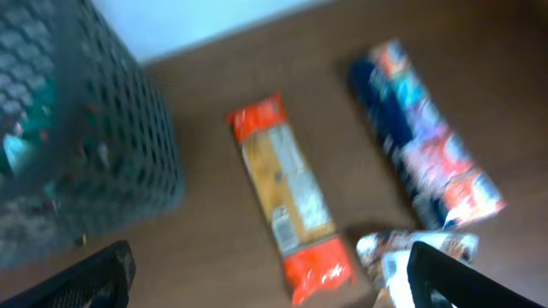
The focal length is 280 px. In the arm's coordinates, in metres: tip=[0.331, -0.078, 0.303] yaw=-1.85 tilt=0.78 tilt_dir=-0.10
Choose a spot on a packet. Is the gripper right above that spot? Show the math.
Packet: pixel (295, 210)
Spot straight below the gripper: (309, 251)
Error right in the image ≈ -0.017 m
Error up in the image ≈ 0.052 m
Image right, in the arm's axes = (cos(yaw), sin(yaw)) = (cos(-1.85), sin(-1.85)) = (-0.276, -0.961)
Image up, in the arm's axes = (-sin(yaw), cos(yaw)) = (0.961, -0.276)
Move = error right * image right + error up * image up = -0.017 * (-0.276, -0.961) + 0.052 * (0.961, -0.276) = (0.055, 0.002) m
New position = tip + move = (0.331, -0.078) + (0.055, 0.002) = (0.386, -0.076) m
Distance to move = sqrt(0.055^2 + 0.002^2) = 0.055 m
Lined up (within 0.02 m)? 0.055 >= 0.02, so no
